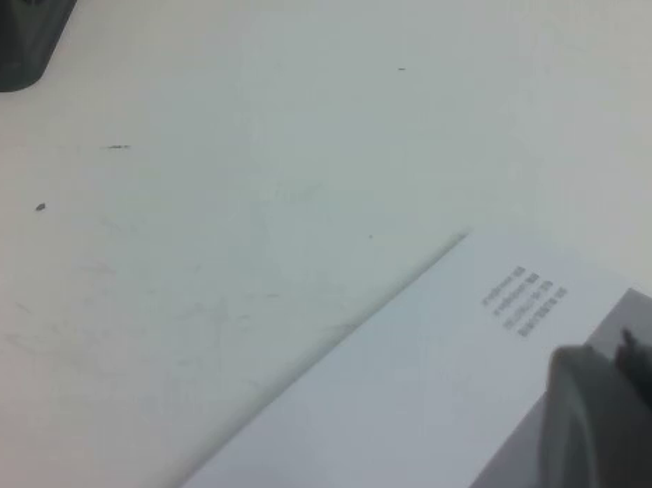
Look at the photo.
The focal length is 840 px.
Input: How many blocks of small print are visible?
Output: one
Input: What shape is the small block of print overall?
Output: roughly rectangular
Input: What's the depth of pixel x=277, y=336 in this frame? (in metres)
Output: 0.281 meters
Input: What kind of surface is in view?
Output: a pale, scuffed flat surface
